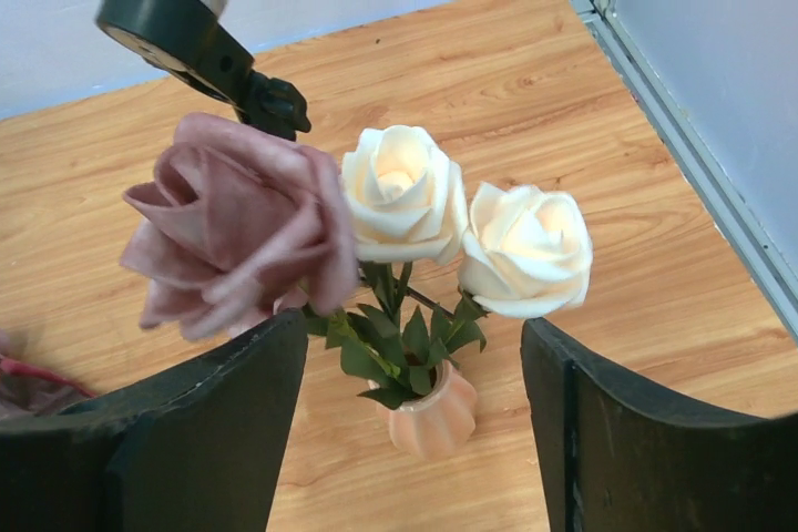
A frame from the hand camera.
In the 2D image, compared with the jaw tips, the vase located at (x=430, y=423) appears lower.
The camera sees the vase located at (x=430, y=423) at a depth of 23 cm.
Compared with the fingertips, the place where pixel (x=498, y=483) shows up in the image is lower.
